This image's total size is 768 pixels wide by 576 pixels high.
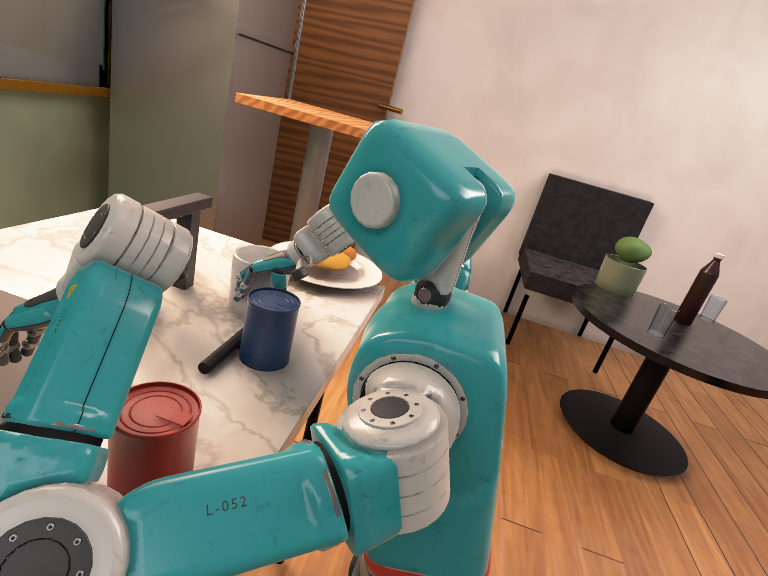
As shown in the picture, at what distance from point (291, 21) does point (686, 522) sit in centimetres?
268.9

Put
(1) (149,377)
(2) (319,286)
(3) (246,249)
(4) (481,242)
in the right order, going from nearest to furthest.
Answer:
(4) (481,242), (1) (149,377), (3) (246,249), (2) (319,286)

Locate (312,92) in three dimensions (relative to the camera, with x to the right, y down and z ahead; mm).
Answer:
(-441, -1205, 2821)

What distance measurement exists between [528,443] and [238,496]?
177.3 cm

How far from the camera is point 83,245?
1.029 ft

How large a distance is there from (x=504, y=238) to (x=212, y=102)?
6.108ft

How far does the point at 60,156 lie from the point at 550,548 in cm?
243.7

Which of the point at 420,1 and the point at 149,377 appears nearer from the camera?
the point at 149,377

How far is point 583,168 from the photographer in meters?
2.701

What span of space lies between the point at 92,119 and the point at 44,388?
2.319 meters

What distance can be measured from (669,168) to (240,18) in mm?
2365

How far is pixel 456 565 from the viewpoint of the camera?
1.518ft

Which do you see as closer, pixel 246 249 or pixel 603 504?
pixel 246 249

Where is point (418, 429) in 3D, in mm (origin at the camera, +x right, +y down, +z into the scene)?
(24, 99, 321)

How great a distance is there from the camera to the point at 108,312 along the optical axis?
0.970ft

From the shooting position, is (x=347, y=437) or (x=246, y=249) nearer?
(x=347, y=437)

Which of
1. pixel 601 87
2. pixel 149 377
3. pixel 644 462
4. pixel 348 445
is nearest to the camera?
pixel 348 445

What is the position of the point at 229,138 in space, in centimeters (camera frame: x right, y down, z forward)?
(-67.6, -65.4, 200.2)

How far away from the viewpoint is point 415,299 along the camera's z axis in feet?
1.506

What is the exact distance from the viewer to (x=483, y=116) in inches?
107.25

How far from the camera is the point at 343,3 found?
2.622m

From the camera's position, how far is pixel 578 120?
2.625m

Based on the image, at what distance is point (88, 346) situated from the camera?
28.4 centimetres
